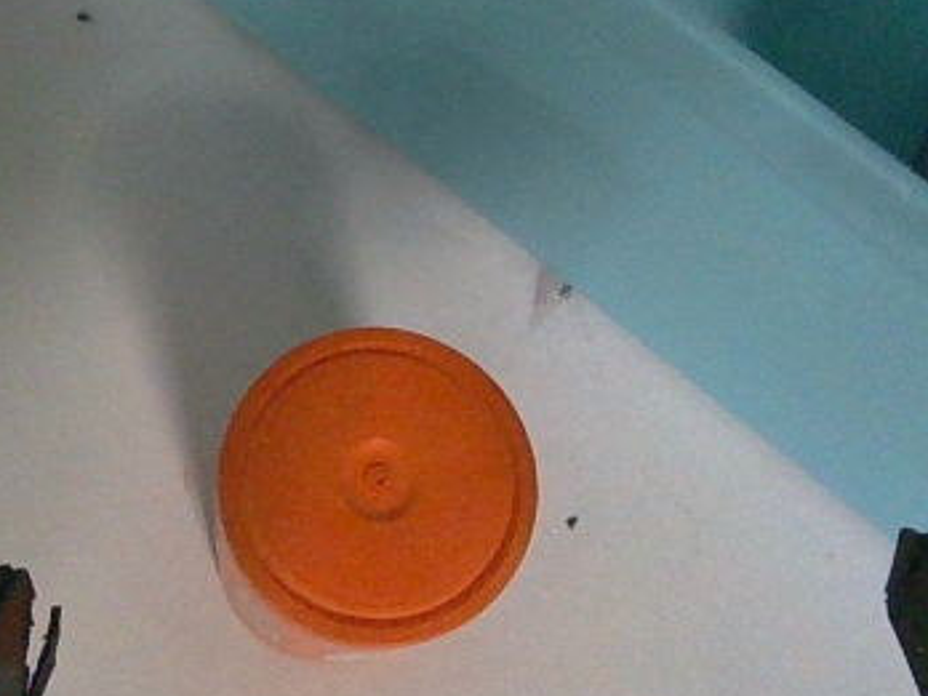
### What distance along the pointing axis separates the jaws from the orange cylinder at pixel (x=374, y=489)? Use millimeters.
45

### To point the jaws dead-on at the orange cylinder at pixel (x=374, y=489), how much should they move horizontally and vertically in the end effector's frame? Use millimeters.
left: 2, down: 25

